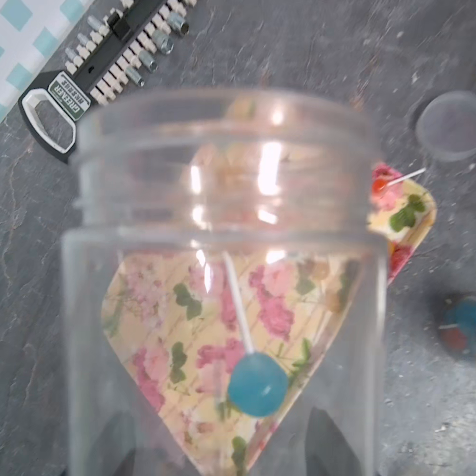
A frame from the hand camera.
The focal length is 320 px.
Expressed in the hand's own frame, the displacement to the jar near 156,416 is 0.9 centimeters left, 4.4 centimeters up and 2.9 centimeters back.
